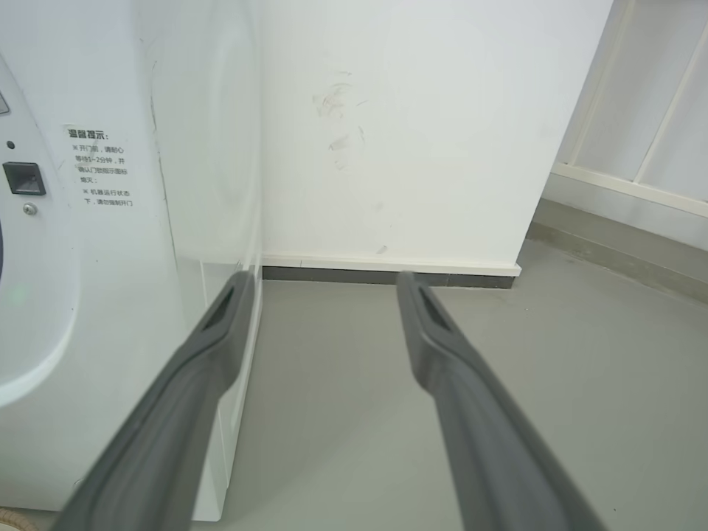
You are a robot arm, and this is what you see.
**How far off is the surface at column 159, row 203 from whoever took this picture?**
Along the camera's viewing axis, the surface at column 159, row 203 is 22.2 centimeters out.

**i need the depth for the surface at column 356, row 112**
Seen from the camera, the surface at column 356, row 112 lies at a depth of 79.9 centimeters.

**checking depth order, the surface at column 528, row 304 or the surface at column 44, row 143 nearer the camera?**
Out of the surface at column 528, row 304 and the surface at column 44, row 143, closest to the camera is the surface at column 44, row 143.

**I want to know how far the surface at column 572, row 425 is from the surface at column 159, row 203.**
In the real scene, the surface at column 572, row 425 and the surface at column 159, row 203 are separated by 79.1 centimeters, point to point.

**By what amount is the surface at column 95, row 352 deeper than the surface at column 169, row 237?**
The extra depth of the surface at column 95, row 352 over the surface at column 169, row 237 is 4.4 centimeters.

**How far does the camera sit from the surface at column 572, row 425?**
The z-distance from the camera to the surface at column 572, row 425 is 70.4 centimeters.

